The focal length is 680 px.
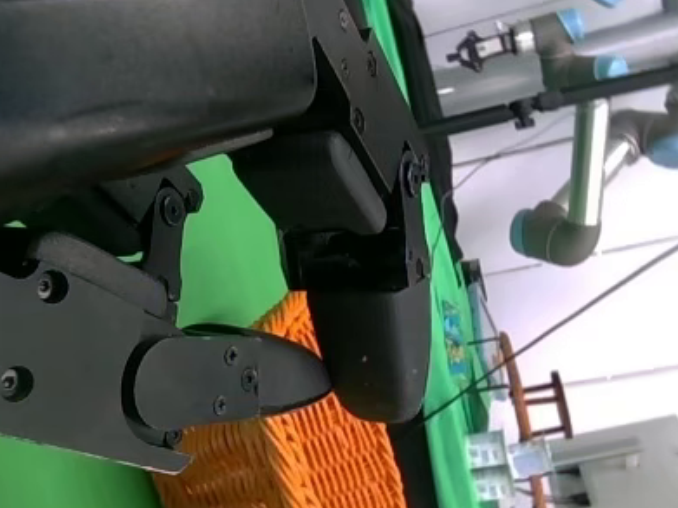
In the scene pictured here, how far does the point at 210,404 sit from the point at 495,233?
6.927 feet

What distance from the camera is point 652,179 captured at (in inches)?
79.69

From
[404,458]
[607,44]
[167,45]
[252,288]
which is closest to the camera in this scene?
[167,45]

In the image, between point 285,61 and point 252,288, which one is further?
point 252,288

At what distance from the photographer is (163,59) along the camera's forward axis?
0.07 m

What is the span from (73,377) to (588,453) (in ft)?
5.46

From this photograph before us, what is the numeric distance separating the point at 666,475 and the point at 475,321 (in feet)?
1.78

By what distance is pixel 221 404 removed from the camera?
109 mm

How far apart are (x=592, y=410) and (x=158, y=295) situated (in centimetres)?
228.3

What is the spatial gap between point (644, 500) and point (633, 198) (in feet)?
3.22

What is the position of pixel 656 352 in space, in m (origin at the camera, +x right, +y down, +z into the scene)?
(0.984, 0.307, 2.095)

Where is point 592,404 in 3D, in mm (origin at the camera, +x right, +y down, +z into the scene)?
(814, 486, 2166)

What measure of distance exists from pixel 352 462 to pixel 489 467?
624mm

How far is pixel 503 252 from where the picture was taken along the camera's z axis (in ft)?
7.14

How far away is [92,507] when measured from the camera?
0.28m

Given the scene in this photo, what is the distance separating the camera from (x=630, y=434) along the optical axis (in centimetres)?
160.6

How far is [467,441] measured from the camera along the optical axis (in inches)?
40.24

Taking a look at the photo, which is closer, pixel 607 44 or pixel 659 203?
pixel 607 44

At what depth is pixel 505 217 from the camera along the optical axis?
212.7cm

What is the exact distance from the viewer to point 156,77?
0.07 meters

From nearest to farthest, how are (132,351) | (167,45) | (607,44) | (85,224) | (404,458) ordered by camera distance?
(167,45) → (132,351) → (85,224) → (404,458) → (607,44)

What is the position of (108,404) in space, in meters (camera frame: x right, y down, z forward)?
(-0.033, 0.021, 0.094)

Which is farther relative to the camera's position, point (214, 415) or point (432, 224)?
point (432, 224)
